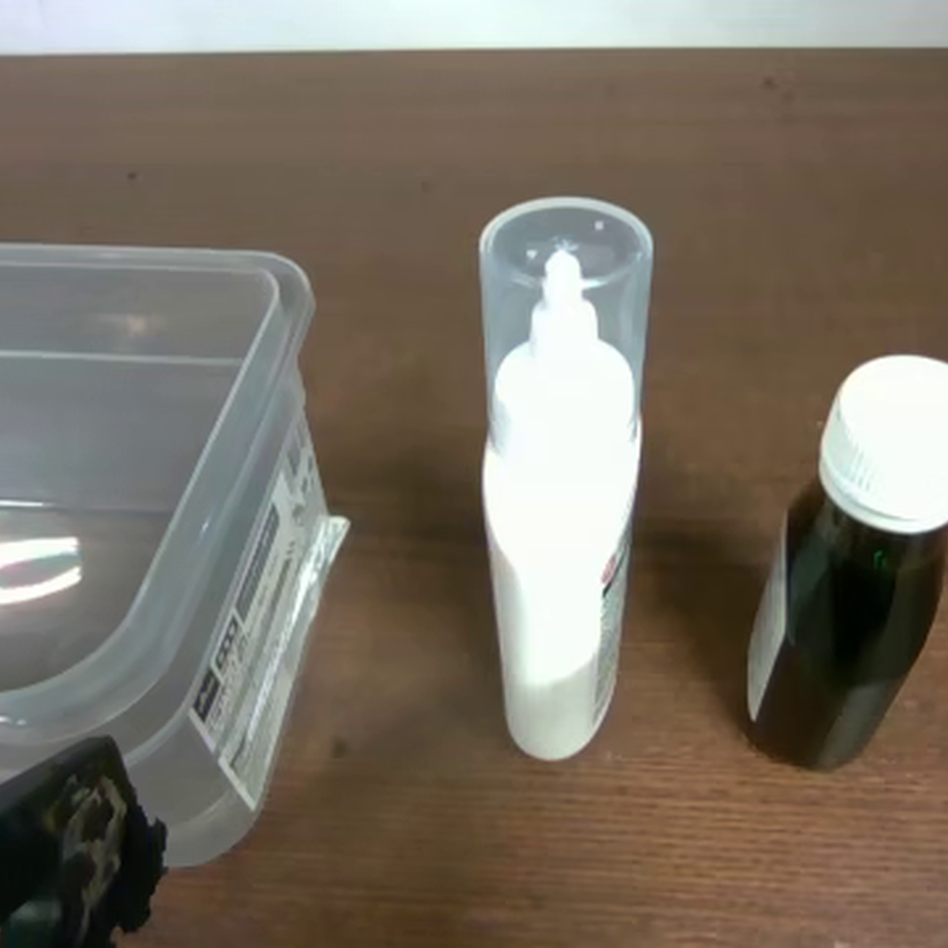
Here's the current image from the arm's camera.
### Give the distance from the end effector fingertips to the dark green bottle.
Approx. 10.6 cm.

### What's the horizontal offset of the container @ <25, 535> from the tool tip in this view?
Left by 17.5 cm.

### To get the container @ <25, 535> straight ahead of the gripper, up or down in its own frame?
Down.

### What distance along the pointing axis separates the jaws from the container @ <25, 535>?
Approx. 17.8 cm.

